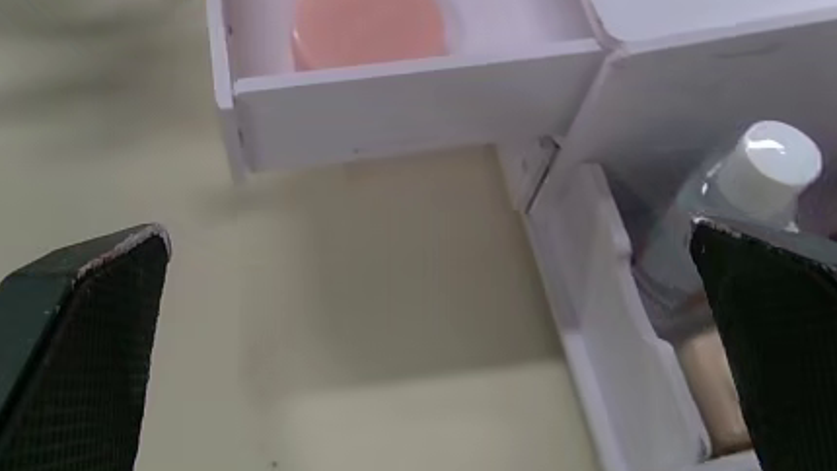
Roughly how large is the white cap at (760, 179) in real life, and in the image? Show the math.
Actual span ≈ 2.8 cm
Endpoints: (737, 209), (799, 132)
Span in pixels = sqrt((799 - 737)^2 + (209 - 132)^2) = 99 px
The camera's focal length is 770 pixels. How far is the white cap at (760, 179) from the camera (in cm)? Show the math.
Depth = focal length * actual span / span in pixels = 770 * 2.8 / 99 = 21.8 cm
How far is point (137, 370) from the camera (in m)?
0.087
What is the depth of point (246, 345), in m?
0.294
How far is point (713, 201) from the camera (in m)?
0.237
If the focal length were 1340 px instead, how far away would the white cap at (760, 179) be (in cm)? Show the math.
Depth = focal length * actual span / span in pixels = 1340 * 2.8 / 99 = 37.9 cm
